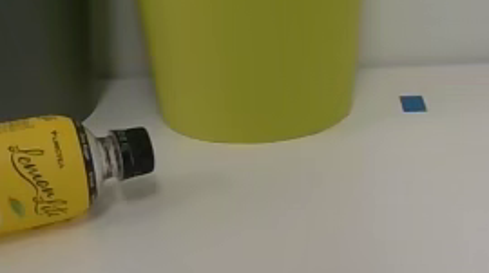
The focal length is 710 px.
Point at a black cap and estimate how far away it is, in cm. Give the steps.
Position in the image: (134, 149)
Edge pixels: (129, 129), (140, 174)
Apparent size = √((140 - 129)² + (174 - 129)²) = 46 px
Actual size ≈ 2.9 cm
Depth = focal length · actual size / apparent size = 710 · 2.9 / 46 = 44.8 cm
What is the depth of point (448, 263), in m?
0.370
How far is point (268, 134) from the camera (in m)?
0.525
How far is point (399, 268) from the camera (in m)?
0.367
